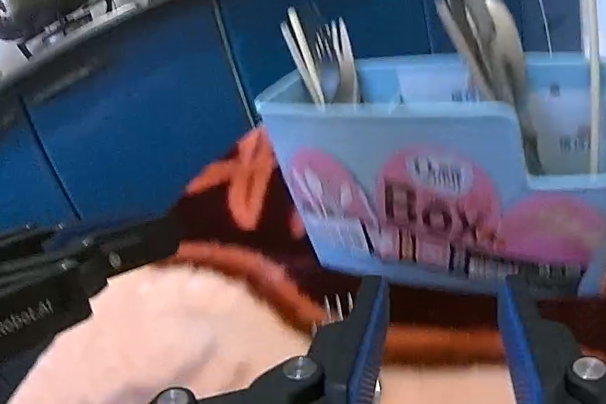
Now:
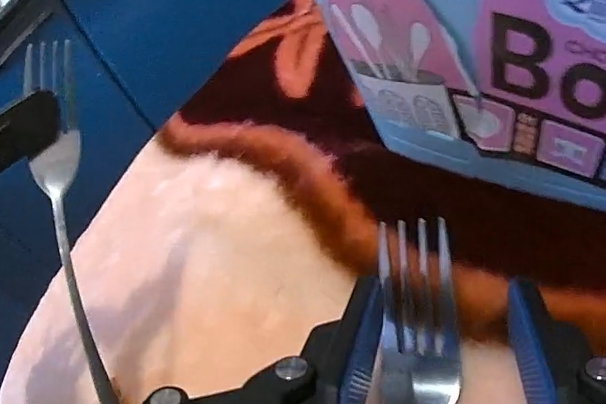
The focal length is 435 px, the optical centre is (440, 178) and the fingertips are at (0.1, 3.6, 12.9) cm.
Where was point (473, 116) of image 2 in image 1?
[376, 238]
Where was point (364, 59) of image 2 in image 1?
[311, 205]
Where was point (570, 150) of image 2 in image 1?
[433, 254]
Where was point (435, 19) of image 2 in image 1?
[354, 182]
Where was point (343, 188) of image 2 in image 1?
[294, 286]
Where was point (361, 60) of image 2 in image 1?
[309, 205]
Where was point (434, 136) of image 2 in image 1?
[353, 251]
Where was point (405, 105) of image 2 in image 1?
[336, 233]
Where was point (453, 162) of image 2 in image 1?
[366, 267]
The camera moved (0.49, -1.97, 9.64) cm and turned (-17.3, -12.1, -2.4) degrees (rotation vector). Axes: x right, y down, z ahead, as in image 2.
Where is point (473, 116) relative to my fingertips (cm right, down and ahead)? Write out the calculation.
Match in image 1: (376, 238)
Lens distortion: too large to triangulate
Depth ≈ 13.7 cm
Right of the camera = (x - centre x) * depth / focal length = (473 - 440) * 13.7 / 435 = 1.0 cm
Down from the camera = (y - centre y) * depth / focal length = (116 - 178) * 13.7 / 435 = -2.0 cm
Offset = (right, down, depth) - fingertips = (1.0, -2.0, 13.7) - (0.1, 3.6, 12.9) = (0.9, -5.6, 0.8) cm
Would the fingertips close on that exact spot? no
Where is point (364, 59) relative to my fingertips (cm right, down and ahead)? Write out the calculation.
Match in image 1: (311, 205)
Lens distortion: too large to triangulate
Depth ≈ 14.7 cm
Right of the camera ≈ -2.7 cm
Down from the camera ≈ -4.2 cm
Offset = (right, down, depth) - fingertips = (-2.7, -4.2, 14.7) - (0.1, 3.6, 12.9) = (-2.8, -7.8, 1.8) cm
Would the fingertips close on that exact spot? no
